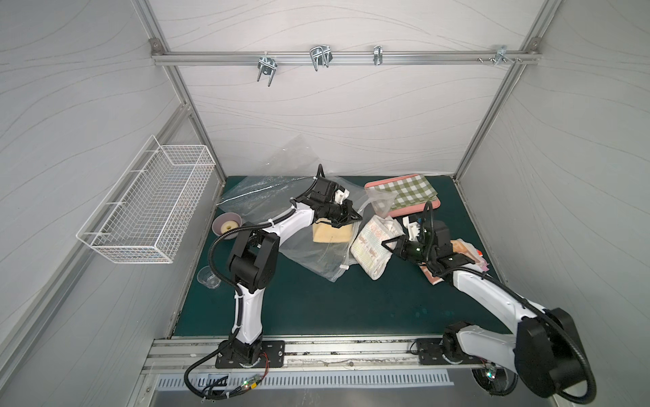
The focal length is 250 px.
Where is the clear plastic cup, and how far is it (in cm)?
(205, 276), 88.1 cm
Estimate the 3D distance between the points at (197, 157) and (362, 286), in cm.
69.2
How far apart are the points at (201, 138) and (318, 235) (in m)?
0.647
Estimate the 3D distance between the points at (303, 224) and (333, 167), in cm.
60.5
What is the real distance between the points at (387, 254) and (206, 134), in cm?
88.9
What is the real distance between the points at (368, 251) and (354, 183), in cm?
41.3
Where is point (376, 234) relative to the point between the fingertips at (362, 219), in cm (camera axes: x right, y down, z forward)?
4.8, 5.2, -2.1
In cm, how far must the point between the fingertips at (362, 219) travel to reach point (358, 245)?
10.0
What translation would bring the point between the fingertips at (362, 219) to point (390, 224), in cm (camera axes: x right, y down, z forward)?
9.3, 1.2, -3.7
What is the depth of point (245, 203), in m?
1.135
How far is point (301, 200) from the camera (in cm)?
72.2
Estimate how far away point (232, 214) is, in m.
1.023
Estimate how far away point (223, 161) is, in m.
1.194
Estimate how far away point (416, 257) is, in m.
0.742
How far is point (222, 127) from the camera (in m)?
1.047
